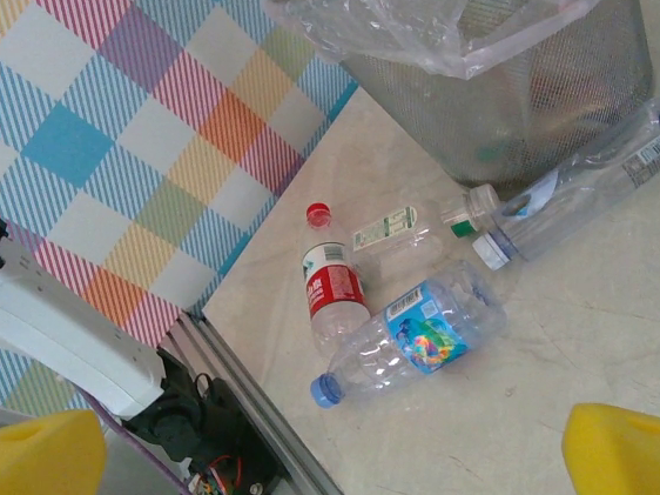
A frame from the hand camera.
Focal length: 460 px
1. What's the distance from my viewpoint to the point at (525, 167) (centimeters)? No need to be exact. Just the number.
42
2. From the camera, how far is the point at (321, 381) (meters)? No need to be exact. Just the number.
0.45
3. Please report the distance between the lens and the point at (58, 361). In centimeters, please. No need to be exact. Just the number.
39
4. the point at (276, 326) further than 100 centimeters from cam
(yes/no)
No.
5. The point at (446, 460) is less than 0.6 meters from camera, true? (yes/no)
Yes.
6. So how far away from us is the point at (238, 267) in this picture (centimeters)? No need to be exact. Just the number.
76
